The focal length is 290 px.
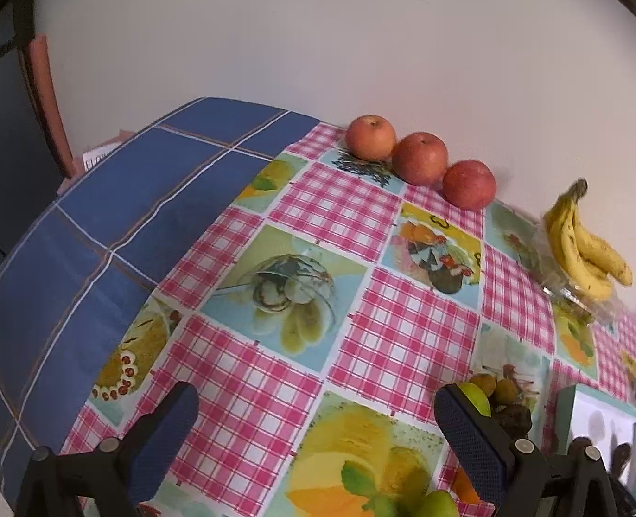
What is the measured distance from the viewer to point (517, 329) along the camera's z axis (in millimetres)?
255

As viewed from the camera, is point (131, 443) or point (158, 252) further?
point (158, 252)

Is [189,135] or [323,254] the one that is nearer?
[323,254]

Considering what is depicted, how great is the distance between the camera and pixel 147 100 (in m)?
0.56

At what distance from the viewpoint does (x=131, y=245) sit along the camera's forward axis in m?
0.26

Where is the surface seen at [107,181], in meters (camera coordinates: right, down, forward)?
(-0.304, -0.126, 0.323)

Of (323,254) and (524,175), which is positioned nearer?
(323,254)

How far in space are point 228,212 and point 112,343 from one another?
18.2cm

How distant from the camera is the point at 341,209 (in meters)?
0.32

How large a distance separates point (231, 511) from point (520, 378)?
300mm

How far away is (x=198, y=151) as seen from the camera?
0.37m

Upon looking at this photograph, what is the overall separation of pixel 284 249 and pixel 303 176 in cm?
11.8

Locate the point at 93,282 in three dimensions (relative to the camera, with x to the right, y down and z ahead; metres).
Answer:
(-0.233, 0.015, 0.229)

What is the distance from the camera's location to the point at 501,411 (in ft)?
0.61

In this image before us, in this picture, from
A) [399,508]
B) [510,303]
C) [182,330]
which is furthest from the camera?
[510,303]

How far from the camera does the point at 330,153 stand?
39.6 centimetres

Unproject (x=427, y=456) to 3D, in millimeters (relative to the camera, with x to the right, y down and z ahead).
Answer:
(91, 157, 177)

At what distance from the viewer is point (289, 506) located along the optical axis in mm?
144

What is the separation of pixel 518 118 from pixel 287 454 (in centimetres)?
50.7

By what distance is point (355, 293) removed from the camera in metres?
0.26

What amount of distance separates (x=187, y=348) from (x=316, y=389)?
11.0cm

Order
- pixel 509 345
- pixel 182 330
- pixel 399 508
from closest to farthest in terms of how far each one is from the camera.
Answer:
pixel 399 508 → pixel 182 330 → pixel 509 345

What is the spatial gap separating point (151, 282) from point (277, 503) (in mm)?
221
